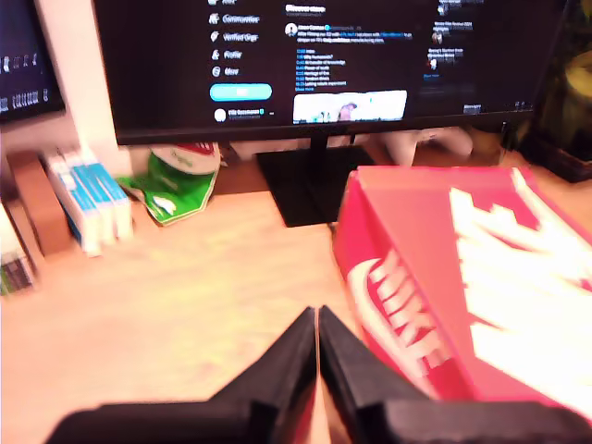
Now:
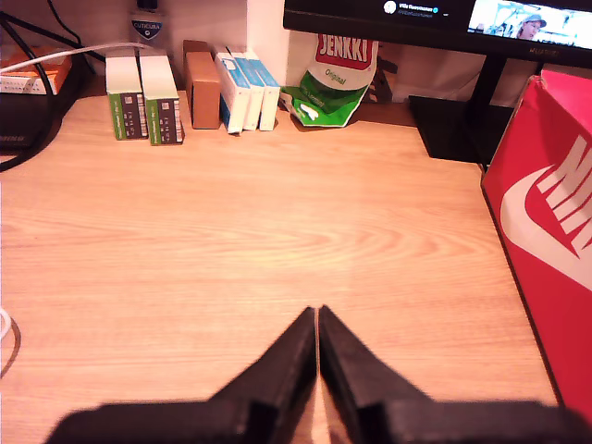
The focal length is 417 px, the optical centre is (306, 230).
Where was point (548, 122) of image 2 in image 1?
[369, 224]
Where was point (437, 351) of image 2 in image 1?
out of view
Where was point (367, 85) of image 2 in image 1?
[215, 170]
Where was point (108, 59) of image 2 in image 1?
out of view
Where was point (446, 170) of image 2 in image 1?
[302, 241]
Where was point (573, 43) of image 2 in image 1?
[379, 118]
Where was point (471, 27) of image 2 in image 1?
[295, 119]
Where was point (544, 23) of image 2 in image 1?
[355, 105]
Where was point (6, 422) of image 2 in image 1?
out of view
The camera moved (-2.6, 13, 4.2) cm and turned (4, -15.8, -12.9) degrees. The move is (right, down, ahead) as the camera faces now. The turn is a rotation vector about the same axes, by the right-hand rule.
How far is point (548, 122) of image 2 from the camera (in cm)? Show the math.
Same point in image 1: (369, 224)
Lens distortion: small
With the camera's turn undone = (369, 224) rotated by (-4, 15.8, 12.9) degrees = (491, 283)
Shift in y = 283 - 122 = 161 px
Pixels from centre = 283 - 230 = 53 px
Depth = (focal length · move down - pixels from centre · move ahead) / shift = (417 · 13 - 53 · 4.2) / 161 = (5421 - 222.6) / 161 = 5198.4 / 161 = 32.3 cm
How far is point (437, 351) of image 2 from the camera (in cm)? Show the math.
Same point in image 1: out of view, so can't triangulate
Depth ≈ 26.6 cm
